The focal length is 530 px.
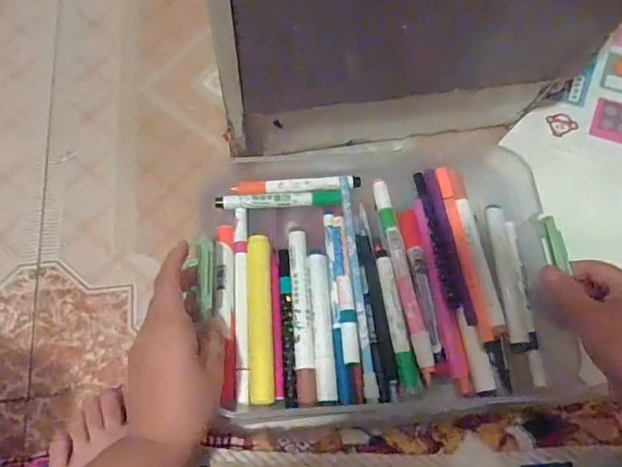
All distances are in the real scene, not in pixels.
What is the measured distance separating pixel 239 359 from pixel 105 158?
270 mm

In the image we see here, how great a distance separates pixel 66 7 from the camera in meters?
0.614

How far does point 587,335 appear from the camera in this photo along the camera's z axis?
0.370 m

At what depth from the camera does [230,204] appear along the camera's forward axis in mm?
470

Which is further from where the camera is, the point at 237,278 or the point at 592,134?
the point at 592,134

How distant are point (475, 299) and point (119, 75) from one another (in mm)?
444

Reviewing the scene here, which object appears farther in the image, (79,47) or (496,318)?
(79,47)

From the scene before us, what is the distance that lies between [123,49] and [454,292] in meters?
0.447

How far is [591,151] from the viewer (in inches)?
21.62

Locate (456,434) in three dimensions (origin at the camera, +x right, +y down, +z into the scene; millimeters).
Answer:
(110, 151, 403)

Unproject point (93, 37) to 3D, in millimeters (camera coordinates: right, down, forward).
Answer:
(-246, -221, 603)

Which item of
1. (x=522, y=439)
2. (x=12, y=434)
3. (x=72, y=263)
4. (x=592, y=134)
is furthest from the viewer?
(x=592, y=134)

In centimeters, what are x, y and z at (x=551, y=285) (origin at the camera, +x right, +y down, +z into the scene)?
(18.2, 3.9, 40.4)

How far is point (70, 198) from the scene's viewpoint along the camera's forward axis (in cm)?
52.8

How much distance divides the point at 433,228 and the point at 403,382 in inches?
5.15

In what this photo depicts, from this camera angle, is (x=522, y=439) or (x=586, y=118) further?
(x=586, y=118)

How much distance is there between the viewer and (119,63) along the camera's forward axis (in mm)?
596

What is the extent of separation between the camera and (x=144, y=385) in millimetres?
339

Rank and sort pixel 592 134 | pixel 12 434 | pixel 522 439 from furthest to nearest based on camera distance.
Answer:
pixel 592 134 > pixel 12 434 > pixel 522 439

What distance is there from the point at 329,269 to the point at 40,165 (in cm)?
31.7

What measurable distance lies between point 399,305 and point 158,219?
0.823ft

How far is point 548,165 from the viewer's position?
554 millimetres

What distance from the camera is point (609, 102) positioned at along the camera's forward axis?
557 mm
